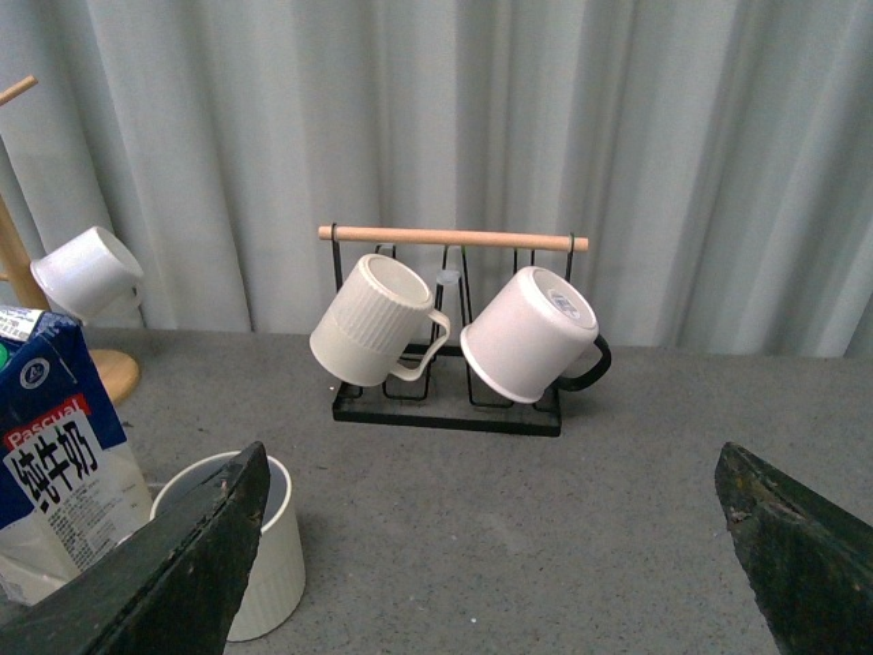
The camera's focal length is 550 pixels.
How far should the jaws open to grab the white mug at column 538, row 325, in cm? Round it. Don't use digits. eleven centimetres
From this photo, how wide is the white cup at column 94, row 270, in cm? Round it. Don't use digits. nine centimetres
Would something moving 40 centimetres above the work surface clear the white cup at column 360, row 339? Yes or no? yes
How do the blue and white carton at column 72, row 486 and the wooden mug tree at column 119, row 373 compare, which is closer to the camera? the blue and white carton
